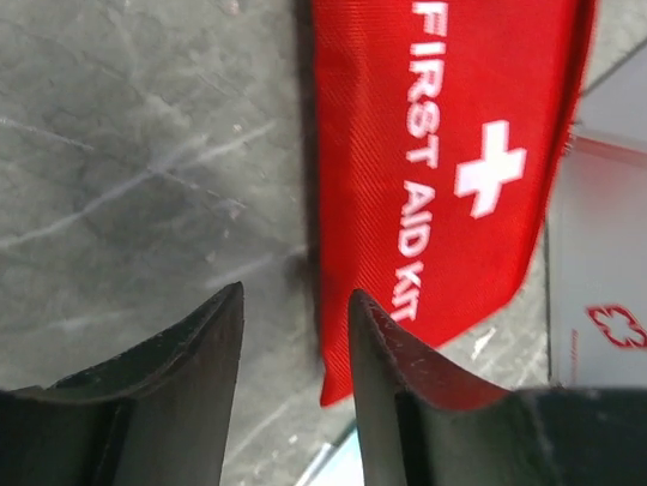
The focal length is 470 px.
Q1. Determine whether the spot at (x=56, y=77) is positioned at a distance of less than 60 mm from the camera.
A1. No

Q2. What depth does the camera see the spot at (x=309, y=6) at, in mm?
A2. 136 mm

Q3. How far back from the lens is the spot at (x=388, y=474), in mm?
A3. 72 mm

